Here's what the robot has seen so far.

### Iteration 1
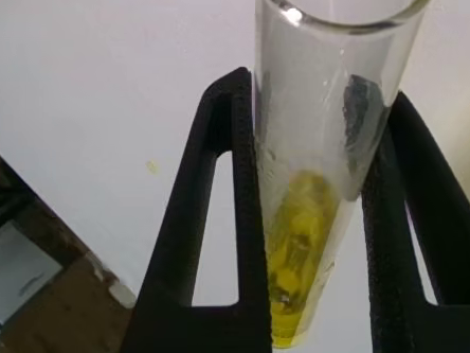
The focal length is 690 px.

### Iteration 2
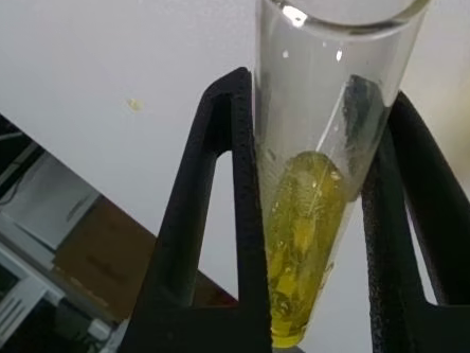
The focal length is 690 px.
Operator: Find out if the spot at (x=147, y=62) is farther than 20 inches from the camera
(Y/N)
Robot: N.
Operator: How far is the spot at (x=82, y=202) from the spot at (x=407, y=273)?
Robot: Approx. 104.8 inches.
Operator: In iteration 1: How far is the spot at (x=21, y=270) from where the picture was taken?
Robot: Approx. 103.4 inches.
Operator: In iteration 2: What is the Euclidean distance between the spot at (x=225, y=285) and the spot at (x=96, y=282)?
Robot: Approx. 79.3 inches.
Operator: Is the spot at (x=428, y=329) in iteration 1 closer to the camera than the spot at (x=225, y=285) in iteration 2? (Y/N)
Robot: Y.
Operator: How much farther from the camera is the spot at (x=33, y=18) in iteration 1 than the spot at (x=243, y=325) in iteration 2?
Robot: 10.2 inches.
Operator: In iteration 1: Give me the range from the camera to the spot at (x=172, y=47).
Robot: Approx. 11.1 inches.
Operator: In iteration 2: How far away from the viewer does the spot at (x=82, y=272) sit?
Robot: Approx. 95.2 inches.
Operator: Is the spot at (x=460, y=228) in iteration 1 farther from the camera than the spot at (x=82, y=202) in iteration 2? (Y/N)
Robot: N.
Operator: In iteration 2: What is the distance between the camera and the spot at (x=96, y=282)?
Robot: Approx. 94.7 inches.
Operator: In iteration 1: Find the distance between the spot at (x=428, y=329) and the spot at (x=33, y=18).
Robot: Approx. 12.0 inches.
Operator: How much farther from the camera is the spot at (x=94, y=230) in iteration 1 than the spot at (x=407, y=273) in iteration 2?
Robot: 14.6 inches.
